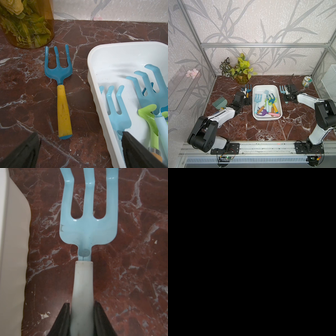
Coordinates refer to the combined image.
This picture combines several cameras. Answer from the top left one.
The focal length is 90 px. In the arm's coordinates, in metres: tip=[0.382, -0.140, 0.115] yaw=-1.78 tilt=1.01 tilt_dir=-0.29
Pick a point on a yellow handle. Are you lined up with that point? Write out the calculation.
Yellow handle: pixel (64, 112)
Going straight down, the gripper lands at: (72, 139)
Gap right in the image ≈ -0.021 m
Gap up in the image ≈ 0.044 m
Image right, in the arm's axes = (cos(yaw), sin(yaw)) = (cos(-1.78), sin(-1.78)) = (-0.208, -0.978)
Image up, in the arm's axes = (-sin(yaw), cos(yaw)) = (0.978, -0.208)
Move = gap right × image right + gap up × image up = -0.021 × (-0.208, -0.978) + 0.044 × (0.978, -0.208) = (0.047, 0.011) m
Goal = tip + move = (0.382, -0.140) + (0.047, 0.011) = (0.429, -0.129) m
Distance to move = √(0.047² + 0.011²) = 0.048 m
Lined up (within 0.02 m)? 0.048 ≥ 0.02, so no
